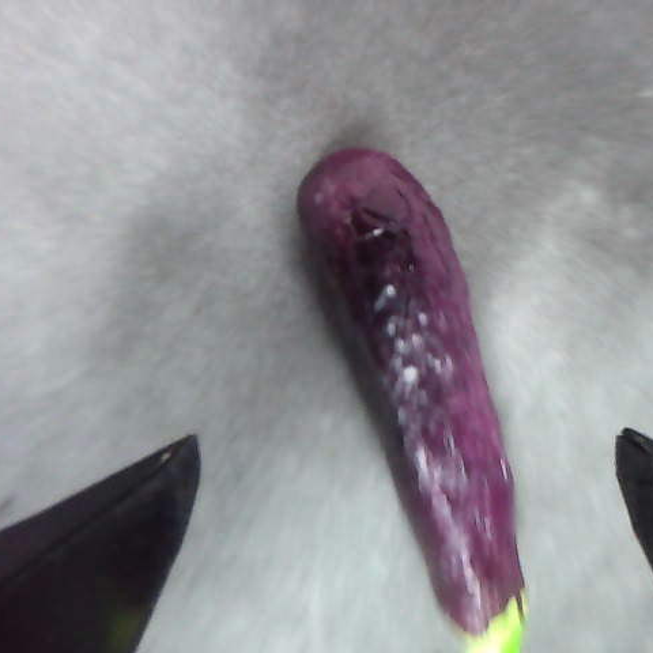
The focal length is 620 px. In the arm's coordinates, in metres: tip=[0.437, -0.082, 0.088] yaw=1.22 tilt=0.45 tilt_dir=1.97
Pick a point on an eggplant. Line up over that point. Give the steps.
Eggplant: pixel (374, 227)
Spot straight below the gripper: (335, 398)
Offset right in the picture: about 0.003 m
Offset up in the picture: about 0.052 m
Picture right, in the arm's axes = (cos(yaw), sin(yaw)) = (cos(1.22), sin(1.22)) = (0.344, 0.939)
Picture up, in the arm's axes = (-sin(yaw), cos(yaw)) = (-0.939, 0.344)
Move = offset right * picture right + offset up * picture up = 0.003 * (0.344, 0.939) + 0.052 * (-0.939, 0.344) = (-0.048, 0.021) m
Target = tip + move = (0.437, -0.082) + (-0.048, 0.021) = (0.389, -0.061) m
Distance to move = sqrt((-0.048)^2 + 0.021^2) = 0.052 m
Lined up to begin with (within 0.02 m)? 0.052 >= 0.02, so no
